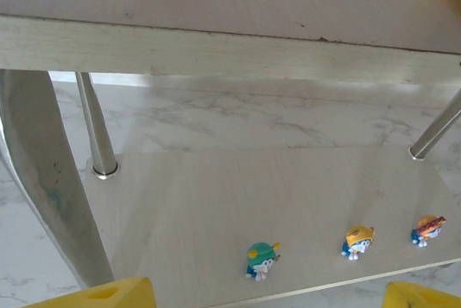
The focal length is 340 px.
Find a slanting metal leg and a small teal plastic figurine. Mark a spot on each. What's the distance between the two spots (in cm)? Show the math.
Slanting metal leg: at (28, 137), depth: about 12.2 cm
Small teal plastic figurine: at (262, 256), depth: about 32.9 cm
Offset in the image plane: about 11.7 cm
Depth offset = 32.9 - 12.2 = 20.7 cm
Distance = sqrt(offset in the image plane^2 + depth offset^2) = sqrt(11.7^2 + 20.7^2) = 23.8 cm
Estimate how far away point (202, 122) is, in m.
0.56
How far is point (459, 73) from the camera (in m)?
0.14
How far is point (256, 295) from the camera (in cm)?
34.8
